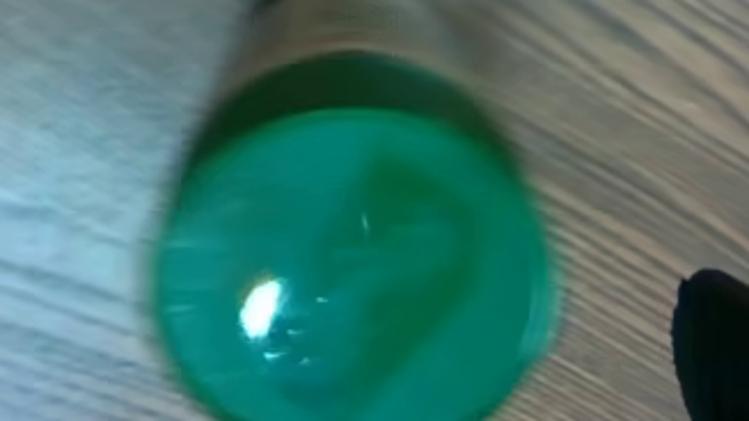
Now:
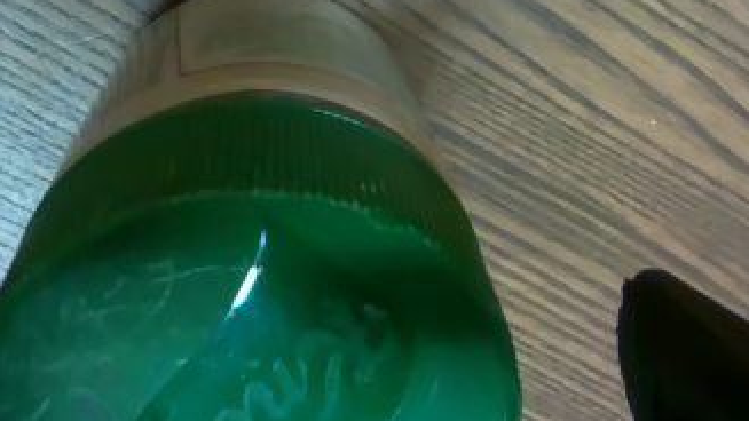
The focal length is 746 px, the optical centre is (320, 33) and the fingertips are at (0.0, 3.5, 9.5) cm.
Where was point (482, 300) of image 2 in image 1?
[523, 202]
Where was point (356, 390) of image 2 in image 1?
[435, 274]
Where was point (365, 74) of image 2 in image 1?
[438, 49]
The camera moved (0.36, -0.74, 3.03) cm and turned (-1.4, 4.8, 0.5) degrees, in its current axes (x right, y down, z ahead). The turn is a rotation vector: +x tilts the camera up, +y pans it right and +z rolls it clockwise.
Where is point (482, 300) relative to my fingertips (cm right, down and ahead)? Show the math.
Match in image 1: (523, 202)
Lens distortion: small
With the camera's turn undone = (523, 202) rotated by (1.4, -4.8, -0.5) degrees = (458, 178)
Shift in y = 178 - 300 = -122 px
Pixels from centre = 178 - 33 = 145 px
Depth = (focal length × move down - pixels from centre × move ahead) / shift = (746 × (-0.74) - 145 × 3.03) / (-122) = (-552.04 - 439.35) / (-122) = -991.39 / (-122) = 8.1 cm
Right of the camera = (x - centre x) × depth / focal length = (482 - 320) × 8.1 / 746 = 1.8 cm
Down from the camera = (y - centre y) × depth / focal length = (300 - 33) × 8.1 / 746 = 2.9 cm
From the fingertips = (right, down, depth) - fingertips = (1.8, 2.9, 8.1) - (0.0, 3.5, 9.5) = (1.8, -0.6, -1.4) cm
Between the fingers? maybe
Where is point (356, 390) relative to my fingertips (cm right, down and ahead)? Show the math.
Match in image 1: (435, 274)
Lens distortion: small
With the camera's turn undone = (435, 274) rotated by (1.4, -4.8, -0.5) degrees = (373, 251)
Shift in y = 251 - 390 = -139 px
Pixels from centre = 251 - 33 = 218 px
Depth = (focal length × move down - pixels from centre × move ahead) / shift = (746 × (-0.74) - 218 × 3.03) / (-139) = (-552.04 - 660.54) / (-139) = -1212.58 / (-139) = 8.7 cm
Right of the camera = (x - centre x) × depth / focal length = (356 - 320) × 8.7 / 746 = 0.4 cm
Down from the camera = (y - centre y) × depth / focal length = (390 - 33) × 8.7 / 746 = 4.2 cm
From the fingertips = (right, down, depth) - fingertips = (0.4, 4.2, 8.7) - (0.0, 3.5, 9.5) = (0.4, 0.7, -0.8) cm
Between the fingers? yes
